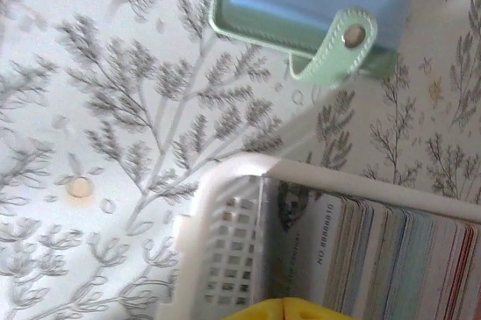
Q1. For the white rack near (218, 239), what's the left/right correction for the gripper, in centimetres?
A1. left: 3.2 cm

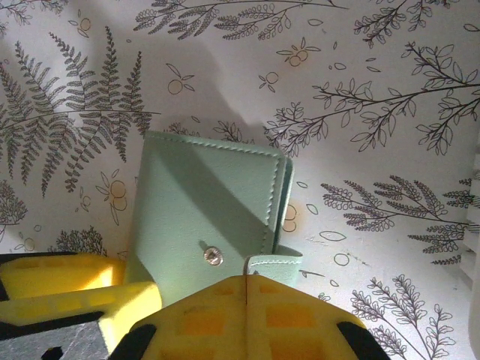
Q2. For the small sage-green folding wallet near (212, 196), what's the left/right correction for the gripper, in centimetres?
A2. left: 1.4 cm

